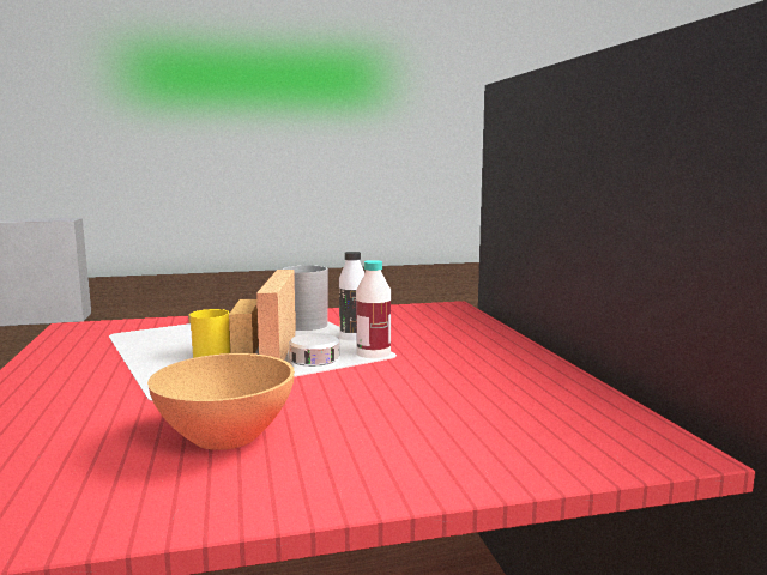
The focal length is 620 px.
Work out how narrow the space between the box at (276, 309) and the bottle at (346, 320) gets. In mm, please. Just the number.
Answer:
87
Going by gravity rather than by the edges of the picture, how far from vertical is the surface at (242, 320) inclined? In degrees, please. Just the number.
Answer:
2
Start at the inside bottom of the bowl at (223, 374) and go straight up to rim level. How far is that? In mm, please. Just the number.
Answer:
77
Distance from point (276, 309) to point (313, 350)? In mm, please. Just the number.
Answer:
92
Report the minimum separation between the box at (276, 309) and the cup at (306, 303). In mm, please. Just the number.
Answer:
26
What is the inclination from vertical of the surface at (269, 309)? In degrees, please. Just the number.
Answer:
0
